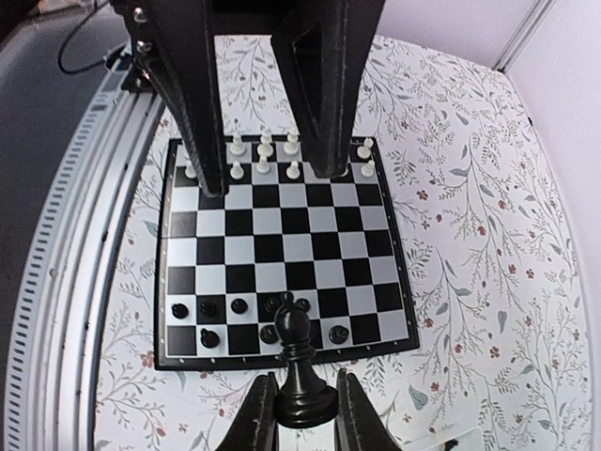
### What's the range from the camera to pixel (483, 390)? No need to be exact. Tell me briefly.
Maybe 32 cm.

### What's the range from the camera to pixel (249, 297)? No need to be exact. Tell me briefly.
Maybe 32 cm.

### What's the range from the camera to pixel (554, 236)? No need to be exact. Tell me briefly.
Maybe 43 cm.

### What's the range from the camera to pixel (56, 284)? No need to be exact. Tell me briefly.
Maybe 30 cm.

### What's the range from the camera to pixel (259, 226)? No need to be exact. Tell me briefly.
Maybe 35 cm.

